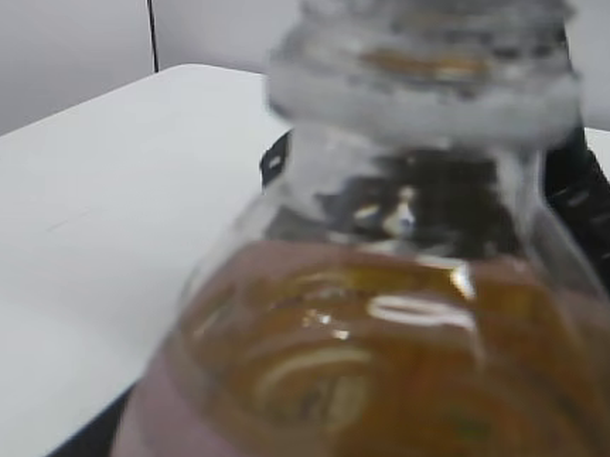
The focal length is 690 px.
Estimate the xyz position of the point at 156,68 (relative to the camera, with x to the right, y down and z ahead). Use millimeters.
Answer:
(-173, -187, 824)

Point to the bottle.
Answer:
[406,416]

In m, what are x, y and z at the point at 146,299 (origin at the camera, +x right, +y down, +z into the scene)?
(-0.084, 0.037, 0.383)

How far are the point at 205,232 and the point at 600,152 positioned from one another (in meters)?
0.328

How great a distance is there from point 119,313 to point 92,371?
45 millimetres

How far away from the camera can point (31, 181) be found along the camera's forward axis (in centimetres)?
50.9

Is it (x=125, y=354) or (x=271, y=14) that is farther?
(x=271, y=14)

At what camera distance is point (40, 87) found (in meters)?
0.703

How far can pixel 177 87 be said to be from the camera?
692mm

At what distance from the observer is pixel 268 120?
61.5cm

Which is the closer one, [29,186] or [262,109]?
[29,186]

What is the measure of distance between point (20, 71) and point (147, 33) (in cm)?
16.4

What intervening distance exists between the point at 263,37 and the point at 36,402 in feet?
1.642

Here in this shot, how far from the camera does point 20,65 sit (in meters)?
0.678

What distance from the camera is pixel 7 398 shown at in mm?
320

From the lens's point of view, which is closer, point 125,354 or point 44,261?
point 125,354

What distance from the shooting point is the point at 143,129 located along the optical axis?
595 millimetres

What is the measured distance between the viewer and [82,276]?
0.404 meters
